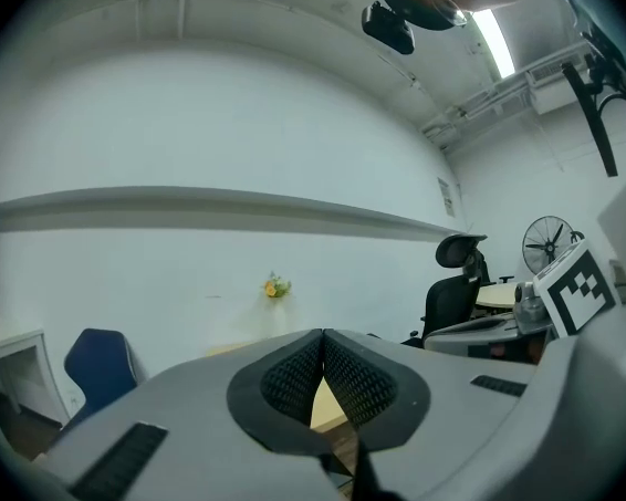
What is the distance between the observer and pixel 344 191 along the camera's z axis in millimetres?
1110

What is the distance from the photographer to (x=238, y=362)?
6.6cm

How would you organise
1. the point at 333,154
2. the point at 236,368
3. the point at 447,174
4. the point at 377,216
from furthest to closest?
the point at 447,174
the point at 377,216
the point at 333,154
the point at 236,368

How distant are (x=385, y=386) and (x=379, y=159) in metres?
1.732

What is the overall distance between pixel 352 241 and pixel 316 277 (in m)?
0.425

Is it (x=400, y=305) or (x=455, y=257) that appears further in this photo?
(x=400, y=305)

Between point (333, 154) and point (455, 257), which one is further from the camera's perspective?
point (333, 154)

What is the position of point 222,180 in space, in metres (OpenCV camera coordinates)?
(-0.462, -0.355, 0.762)

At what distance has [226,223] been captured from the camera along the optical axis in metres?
0.910

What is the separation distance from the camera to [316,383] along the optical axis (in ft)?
0.310

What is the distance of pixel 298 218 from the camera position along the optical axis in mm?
1122

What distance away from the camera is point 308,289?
3.479ft

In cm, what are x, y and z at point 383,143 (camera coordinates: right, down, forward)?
(73.2, -113.8, 149.4)

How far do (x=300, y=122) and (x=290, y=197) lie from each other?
64.2 centimetres

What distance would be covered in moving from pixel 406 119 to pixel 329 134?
201.4cm

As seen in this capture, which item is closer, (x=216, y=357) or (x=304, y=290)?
(x=216, y=357)

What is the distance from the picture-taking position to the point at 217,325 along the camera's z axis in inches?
31.08

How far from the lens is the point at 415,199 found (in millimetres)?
1570

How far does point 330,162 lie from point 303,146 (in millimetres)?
215

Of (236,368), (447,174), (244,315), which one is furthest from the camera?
(447,174)

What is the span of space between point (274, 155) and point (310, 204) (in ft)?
1.216

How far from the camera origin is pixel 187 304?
0.744 meters

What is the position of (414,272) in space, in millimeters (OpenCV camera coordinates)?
(1084, 240, 1608)
